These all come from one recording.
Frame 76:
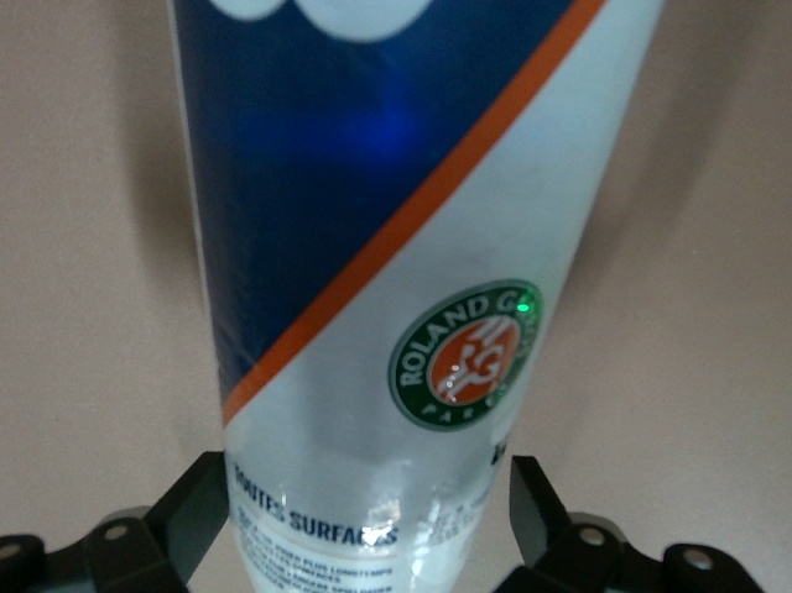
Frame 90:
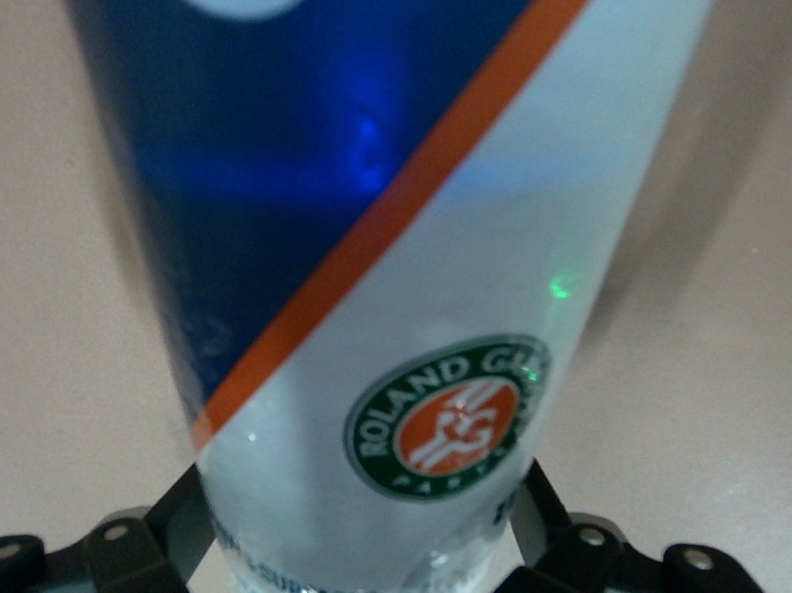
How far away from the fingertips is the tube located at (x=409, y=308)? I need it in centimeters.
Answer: 12.7
